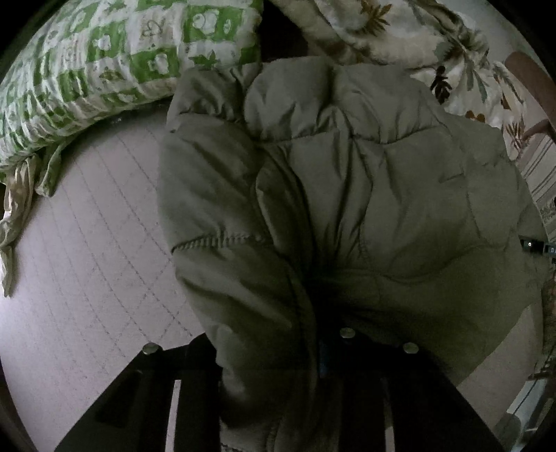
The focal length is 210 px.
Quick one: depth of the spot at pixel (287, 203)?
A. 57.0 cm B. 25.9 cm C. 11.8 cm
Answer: C
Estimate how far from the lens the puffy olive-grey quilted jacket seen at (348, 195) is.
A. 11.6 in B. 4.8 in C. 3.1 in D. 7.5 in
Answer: B
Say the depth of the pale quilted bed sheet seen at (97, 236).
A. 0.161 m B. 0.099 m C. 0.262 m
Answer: A
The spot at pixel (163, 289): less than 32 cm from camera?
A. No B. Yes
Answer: B
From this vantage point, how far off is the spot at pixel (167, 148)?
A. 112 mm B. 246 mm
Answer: A
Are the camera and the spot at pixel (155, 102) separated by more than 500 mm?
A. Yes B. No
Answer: B
